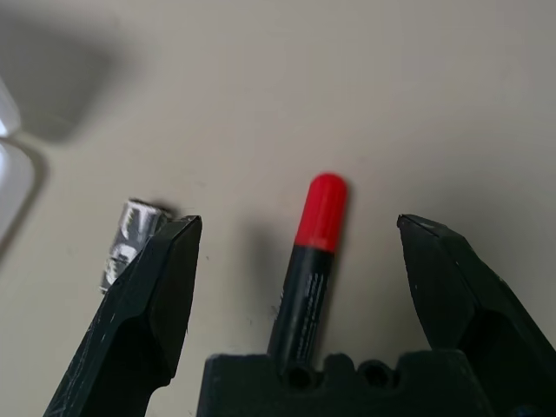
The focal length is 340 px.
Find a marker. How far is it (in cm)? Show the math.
Pixel: (294, 330)
Edge pixels: (287, 268), (327, 278)
Size in pixels = sqrt((327 - 287)^2 + (278 - 268)^2) = 41 px
Actual size ≈ 1.6 cm
Distance = focal length * actual size / size in pixels = 340 * 1.6 / 41 = 13.3 cm
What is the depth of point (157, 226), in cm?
15.1
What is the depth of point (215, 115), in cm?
16.4
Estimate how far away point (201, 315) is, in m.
0.146
